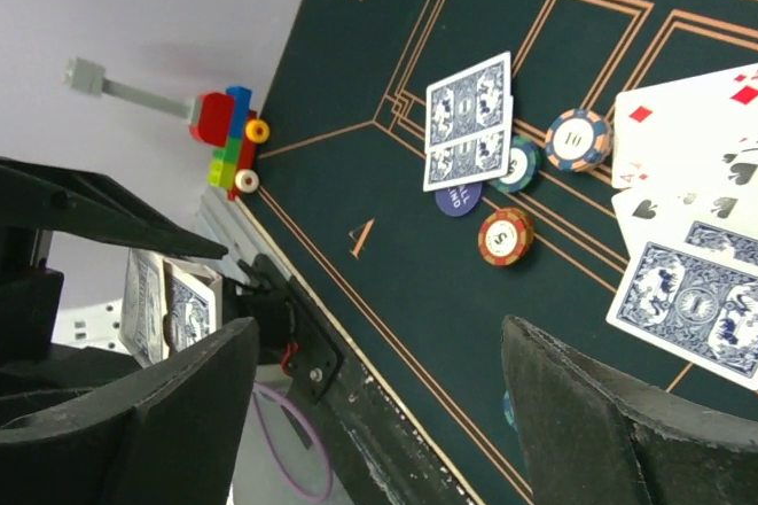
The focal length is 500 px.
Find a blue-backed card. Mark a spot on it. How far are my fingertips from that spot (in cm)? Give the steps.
Where the fingertips would meet: at (374, 355), depth ≈ 14.8 cm
Blue-backed card: at (701, 303), depth ≈ 28.5 cm
Ahead = object depth − fingertip depth = 28.5 − 14.8 = 13.7 cm
Right of the fingertips ≈ 18.7 cm
Down from the fingertips ≈ -0.5 cm
Total distance = √(ahead² + right² + down²) = √(13.7² + 18.7² + (-0.5)²) = 23.2 cm
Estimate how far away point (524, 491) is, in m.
0.357
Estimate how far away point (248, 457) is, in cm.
62.2
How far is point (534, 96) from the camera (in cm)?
36.9
